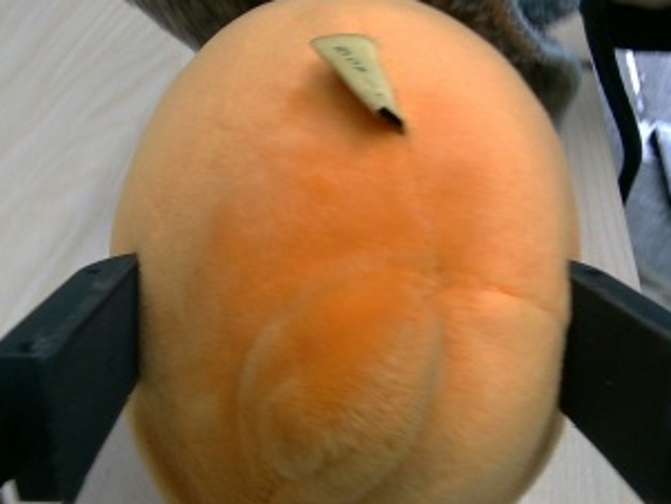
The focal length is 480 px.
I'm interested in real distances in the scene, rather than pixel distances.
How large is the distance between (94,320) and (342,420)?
38mm

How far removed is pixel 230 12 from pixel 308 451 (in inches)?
4.79

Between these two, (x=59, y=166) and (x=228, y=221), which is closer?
(x=228, y=221)

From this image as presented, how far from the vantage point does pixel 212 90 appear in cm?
8.4

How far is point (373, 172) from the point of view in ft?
0.251

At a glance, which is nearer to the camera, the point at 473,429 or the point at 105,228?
the point at 473,429

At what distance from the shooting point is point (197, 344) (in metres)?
0.078

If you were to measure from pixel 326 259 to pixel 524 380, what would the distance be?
35 mm

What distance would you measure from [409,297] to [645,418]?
37mm

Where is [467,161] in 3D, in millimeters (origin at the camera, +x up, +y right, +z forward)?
(14, 20, 78)

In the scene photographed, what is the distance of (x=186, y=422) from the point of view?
0.261ft

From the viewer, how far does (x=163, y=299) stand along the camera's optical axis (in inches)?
3.22

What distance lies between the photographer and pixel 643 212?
1.142 metres

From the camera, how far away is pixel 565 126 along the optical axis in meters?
0.261

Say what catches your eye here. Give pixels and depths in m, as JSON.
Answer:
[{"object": "small tag", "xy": [360, 74], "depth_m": 0.077}]

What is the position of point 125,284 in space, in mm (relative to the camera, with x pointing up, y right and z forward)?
(-5, -36, 79)

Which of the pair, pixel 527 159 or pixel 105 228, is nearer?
pixel 527 159

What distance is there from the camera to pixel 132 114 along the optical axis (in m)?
0.232
